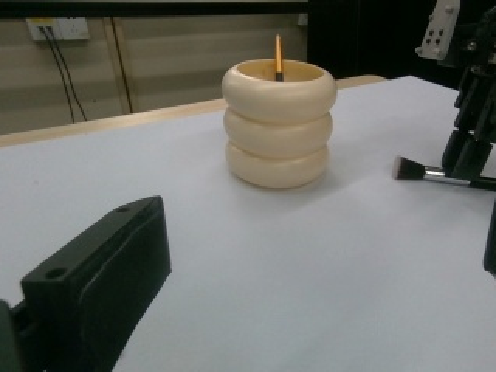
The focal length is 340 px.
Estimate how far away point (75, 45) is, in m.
1.205
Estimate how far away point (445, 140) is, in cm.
43.4
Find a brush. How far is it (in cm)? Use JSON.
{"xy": [408, 169], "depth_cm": 33.8}
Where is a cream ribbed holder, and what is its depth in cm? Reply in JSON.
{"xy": [278, 117], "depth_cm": 27.0}
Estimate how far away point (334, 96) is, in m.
0.292
